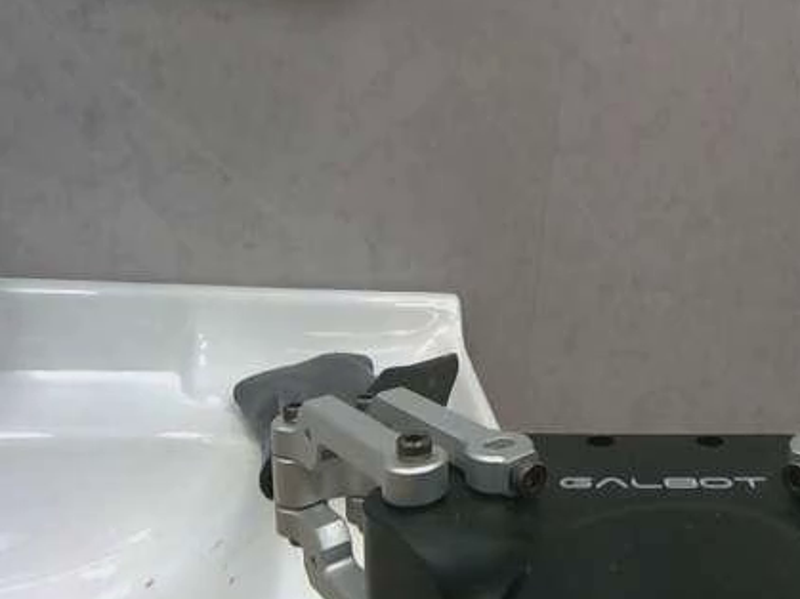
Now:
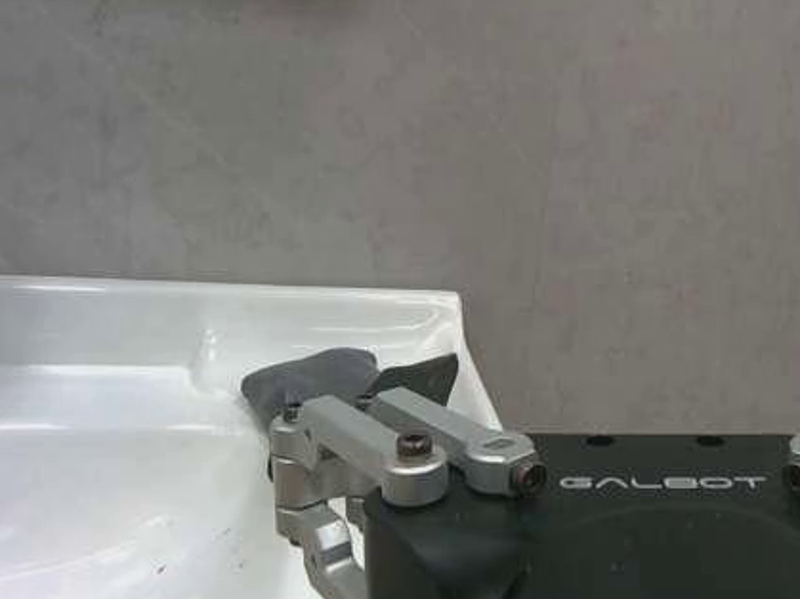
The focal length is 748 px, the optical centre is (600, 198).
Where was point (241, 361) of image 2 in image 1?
[233, 367]
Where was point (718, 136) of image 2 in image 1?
[723, 134]
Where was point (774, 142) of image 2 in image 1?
[780, 140]
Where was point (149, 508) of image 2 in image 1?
[137, 520]
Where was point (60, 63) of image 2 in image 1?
[45, 59]
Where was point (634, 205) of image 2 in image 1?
[637, 205]
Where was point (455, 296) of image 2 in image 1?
[454, 299]
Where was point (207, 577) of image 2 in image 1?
[196, 592]
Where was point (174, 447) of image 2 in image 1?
[164, 456]
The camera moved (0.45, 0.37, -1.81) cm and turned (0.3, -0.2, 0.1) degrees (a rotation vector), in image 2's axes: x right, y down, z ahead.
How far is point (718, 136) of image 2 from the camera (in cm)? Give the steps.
In image 1: (723, 134)
Lens distortion: small
Corrected for the turn = (723, 134) rotated by (-0.3, 0.2, -0.1) degrees = (726, 138)
Shift in x = 726 - 718 = 8 px, too small to triangulate
Estimated depth ~ 79.7 cm
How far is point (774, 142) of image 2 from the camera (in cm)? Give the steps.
In image 1: (780, 140)
Lens distortion: small
Corrected for the turn = (780, 140) rotated by (-0.3, 0.2, -0.1) degrees = (783, 144)
Shift in x = 783 - 774 = 9 px, too small to triangulate
Estimated depth ~ 82.0 cm
